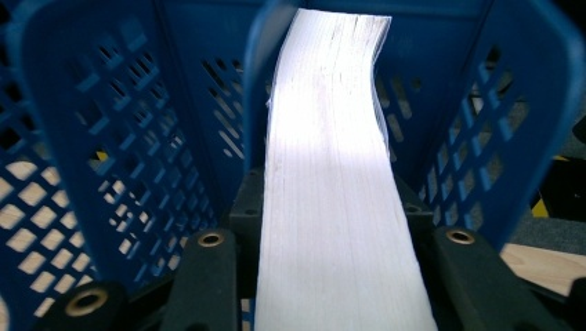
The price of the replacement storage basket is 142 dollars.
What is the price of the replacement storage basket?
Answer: The replacement storage basket costs 142 dollars.
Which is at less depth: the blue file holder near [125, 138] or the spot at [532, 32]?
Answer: spot at [532, 32]
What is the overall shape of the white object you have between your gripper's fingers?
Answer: It is a long, narrow strip shape.
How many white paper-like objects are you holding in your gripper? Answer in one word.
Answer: One
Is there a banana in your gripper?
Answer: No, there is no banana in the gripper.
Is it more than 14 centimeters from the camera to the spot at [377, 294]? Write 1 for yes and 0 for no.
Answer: 0
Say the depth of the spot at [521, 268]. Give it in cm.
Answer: 31.5
